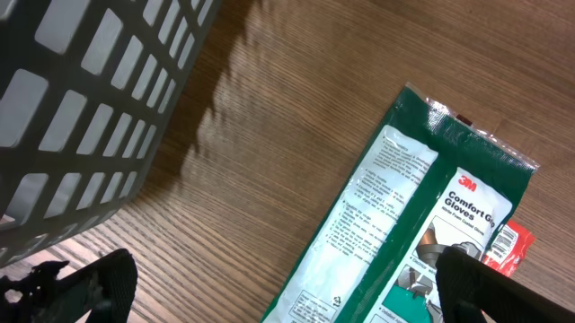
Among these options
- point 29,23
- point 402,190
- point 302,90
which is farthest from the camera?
point 302,90

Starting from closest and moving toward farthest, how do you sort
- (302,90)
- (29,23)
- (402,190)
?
(29,23)
(402,190)
(302,90)

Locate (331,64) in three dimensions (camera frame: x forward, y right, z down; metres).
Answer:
(0.268, 0.039, -0.090)

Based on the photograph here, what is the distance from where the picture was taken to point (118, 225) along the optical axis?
258 millimetres

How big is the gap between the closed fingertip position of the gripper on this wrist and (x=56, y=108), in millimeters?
108

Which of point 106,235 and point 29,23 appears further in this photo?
point 106,235

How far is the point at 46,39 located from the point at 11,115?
0.093ft

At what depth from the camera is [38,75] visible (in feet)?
0.330

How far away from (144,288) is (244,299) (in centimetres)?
8.9

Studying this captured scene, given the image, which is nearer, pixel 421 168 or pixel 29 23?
pixel 29 23

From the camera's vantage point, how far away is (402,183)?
0.247m

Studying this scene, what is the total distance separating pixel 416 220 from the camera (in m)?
0.243

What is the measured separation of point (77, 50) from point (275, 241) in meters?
0.197

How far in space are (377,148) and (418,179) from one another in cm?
4.3

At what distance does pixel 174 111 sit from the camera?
265mm

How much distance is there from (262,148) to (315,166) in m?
0.050

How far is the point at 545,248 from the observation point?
25.8cm

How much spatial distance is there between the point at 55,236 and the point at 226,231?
0.127 metres

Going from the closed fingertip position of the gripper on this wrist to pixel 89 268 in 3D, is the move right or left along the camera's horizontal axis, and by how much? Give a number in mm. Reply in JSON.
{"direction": "left", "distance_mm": 51}

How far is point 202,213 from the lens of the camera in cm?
25.9

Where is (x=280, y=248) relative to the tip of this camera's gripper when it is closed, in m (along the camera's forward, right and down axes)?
(0.162, -0.006, 0.042)

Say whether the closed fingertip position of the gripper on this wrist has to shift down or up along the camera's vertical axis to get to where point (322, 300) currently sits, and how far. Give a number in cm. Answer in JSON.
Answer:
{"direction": "down", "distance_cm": 7.8}

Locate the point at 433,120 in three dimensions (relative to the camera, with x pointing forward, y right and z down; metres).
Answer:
(0.261, 0.130, -0.037)

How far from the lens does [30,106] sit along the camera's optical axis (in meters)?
0.103

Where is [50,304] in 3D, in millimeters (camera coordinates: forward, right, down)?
(62, -51, 30)

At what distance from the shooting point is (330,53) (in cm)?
26.9

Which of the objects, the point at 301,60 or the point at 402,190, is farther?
the point at 301,60
